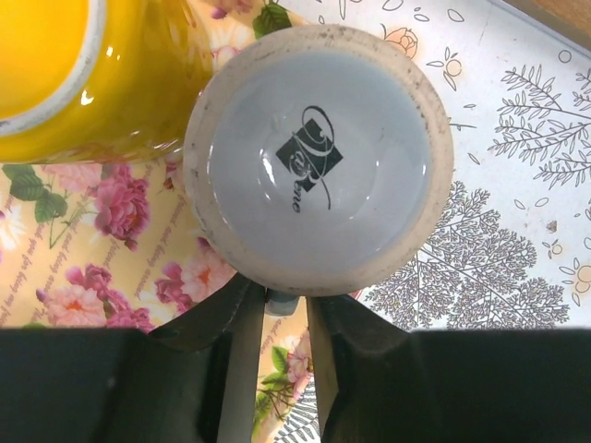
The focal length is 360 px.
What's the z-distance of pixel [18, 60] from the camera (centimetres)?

8.9 cm.

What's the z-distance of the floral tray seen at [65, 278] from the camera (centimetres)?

19.0 cm.

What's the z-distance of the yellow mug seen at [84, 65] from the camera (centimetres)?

8.9 cm.

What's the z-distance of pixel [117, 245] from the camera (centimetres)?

18.7 cm.

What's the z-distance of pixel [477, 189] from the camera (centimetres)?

19.0 cm.

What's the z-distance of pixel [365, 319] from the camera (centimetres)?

8.5 cm.

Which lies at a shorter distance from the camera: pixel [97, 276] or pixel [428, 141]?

Pixel [428, 141].

